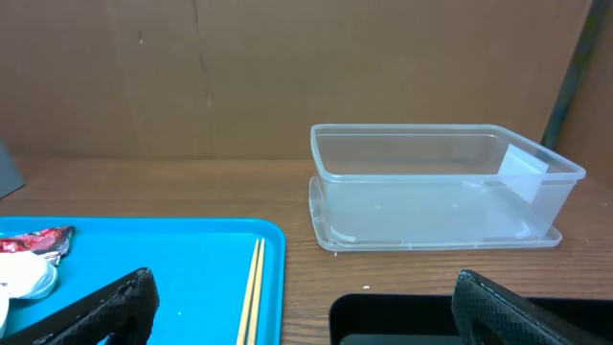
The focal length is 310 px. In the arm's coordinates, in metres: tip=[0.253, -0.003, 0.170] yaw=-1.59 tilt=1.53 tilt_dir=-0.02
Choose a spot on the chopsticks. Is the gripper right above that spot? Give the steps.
Chopsticks: pixel (251, 287)
Where the gripper would land: below the image
Error right in the image ≈ -0.053 m
Error up in the image ≈ 0.167 m
Image right, in the arm's axes = (cos(yaw), sin(yaw)) = (cos(-1.59), sin(-1.59)) = (-0.019, -1.000)
Image up, in the arm's axes = (-sin(yaw), cos(yaw)) = (1.000, -0.019)
Move = error right * image right + error up * image up = -0.053 * (-0.019, -1.000) + 0.167 * (1.000, -0.019) = (0.168, 0.050) m
Goal = tip + move = (0.253, -0.003) + (0.168, 0.050) = (0.421, 0.047) m
Length of the move = sqrt(0.168^2 + 0.050^2) = 0.175 m
Lined up (within 0.02 m)? 0.175 >= 0.02, so no
